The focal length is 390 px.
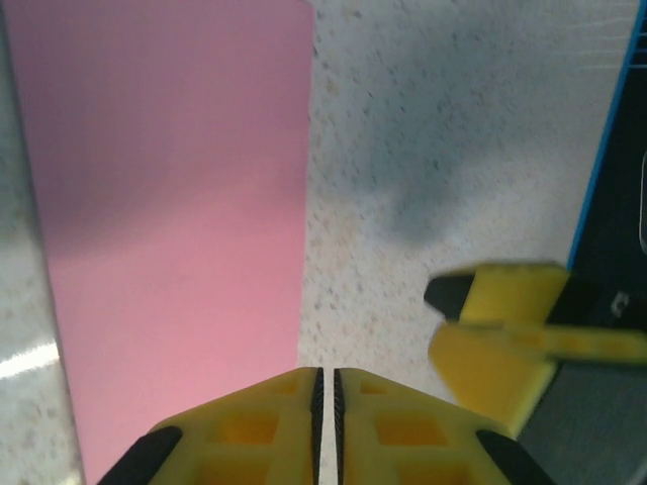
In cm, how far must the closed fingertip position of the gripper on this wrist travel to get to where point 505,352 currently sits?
5.8

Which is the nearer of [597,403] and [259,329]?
[597,403]

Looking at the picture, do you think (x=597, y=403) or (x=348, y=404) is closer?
(x=348, y=404)

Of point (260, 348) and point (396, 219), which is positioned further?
point (396, 219)

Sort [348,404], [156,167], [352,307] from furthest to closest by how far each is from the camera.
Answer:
[352,307]
[156,167]
[348,404]

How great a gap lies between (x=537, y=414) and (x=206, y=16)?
15.2cm

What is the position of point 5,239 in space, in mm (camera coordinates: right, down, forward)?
(-82, -1, 100)

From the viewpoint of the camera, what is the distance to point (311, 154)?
0.164 m

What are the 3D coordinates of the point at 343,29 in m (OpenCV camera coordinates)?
(0.008, -0.085, 0.156)

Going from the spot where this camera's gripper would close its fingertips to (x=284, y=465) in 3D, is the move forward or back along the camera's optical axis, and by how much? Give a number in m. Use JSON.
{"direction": "back", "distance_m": 0.037}

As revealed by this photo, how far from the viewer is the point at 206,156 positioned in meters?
0.132

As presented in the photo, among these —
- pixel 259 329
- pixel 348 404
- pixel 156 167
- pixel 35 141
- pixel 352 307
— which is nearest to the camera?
pixel 348 404

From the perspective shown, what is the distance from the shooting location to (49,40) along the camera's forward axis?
0.310 feet

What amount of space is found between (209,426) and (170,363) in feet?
0.295

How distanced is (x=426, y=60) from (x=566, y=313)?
141mm

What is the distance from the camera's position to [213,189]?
0.449 ft

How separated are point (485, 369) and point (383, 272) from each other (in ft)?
0.362

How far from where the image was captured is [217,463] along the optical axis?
0.192ft

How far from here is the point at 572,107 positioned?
379 millimetres

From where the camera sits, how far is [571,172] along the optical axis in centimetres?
44.1

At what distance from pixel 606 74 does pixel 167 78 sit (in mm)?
489

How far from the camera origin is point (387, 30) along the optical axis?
0.174 metres

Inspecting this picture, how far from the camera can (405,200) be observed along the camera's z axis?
0.730 ft

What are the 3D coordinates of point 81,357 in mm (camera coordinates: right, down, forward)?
(-76, 36, 122)

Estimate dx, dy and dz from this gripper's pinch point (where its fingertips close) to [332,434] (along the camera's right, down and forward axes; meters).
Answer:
(0.004, 0.084, 0.147)

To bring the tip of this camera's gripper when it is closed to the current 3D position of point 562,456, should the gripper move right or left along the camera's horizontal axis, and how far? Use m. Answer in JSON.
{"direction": "right", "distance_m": 0.067}

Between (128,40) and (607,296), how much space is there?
0.693 feet
